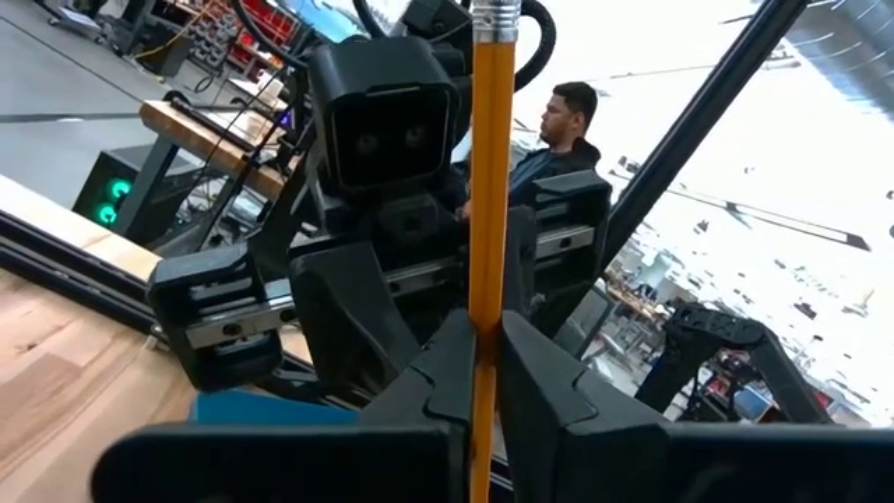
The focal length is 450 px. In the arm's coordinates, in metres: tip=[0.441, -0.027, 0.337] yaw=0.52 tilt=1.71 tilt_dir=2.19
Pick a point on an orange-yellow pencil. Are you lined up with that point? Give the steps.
Orange-yellow pencil: at (488, 168)
Going straight down, the gripper lands: below the image
Offset right in the image ≈ -0.024 m
Offset up in the image ≈ -0.016 m (as if seen from straight overhead; perspective puts the point's pixel above the landing spot)
Image right, in the arm's axes = (cos(yaw), sin(yaw)) = (cos(0.52), sin(0.52)) = (0.868, 0.497)
Image up, in the arm's axes = (-sin(yaw), cos(yaw)) = (-0.497, 0.868)
Move = offset right × image right + offset up × image up = -0.024 × (0.868, 0.497) + (-0.016) × (-0.497, 0.868) = (-0.013, -0.026) m
New position = tip + move = (0.441, -0.027) + (-0.013, -0.026) = (0.428, -0.053) m
Distance to move = √((-0.013)² + (-0.026)²) = 0.029 m
Lined up (within 0.02 m)? 0.029 ≥ 0.02, so no
